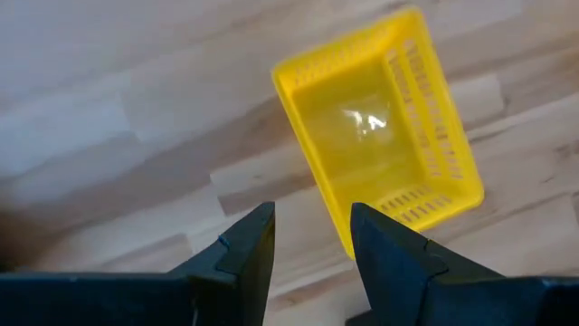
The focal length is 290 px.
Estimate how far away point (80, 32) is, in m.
0.24
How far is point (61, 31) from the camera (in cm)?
23.9
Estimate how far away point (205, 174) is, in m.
0.26
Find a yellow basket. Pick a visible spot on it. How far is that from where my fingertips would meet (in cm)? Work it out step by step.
Where the fingertips would meet: pixel (318, 216), depth ≈ 11.0 cm
Yellow basket: pixel (380, 167), depth ≈ 27.2 cm
Ahead = object depth − fingertip depth = 27.2 − 11.0 = 16.2 cm
Right of the fingertips ≈ 7.2 cm
Down from the fingertips ≈ -1.7 cm
Total distance = √(ahead² + right² + down²) = √(16.2² + 7.2² + (-1.7)²) = 17.8 cm
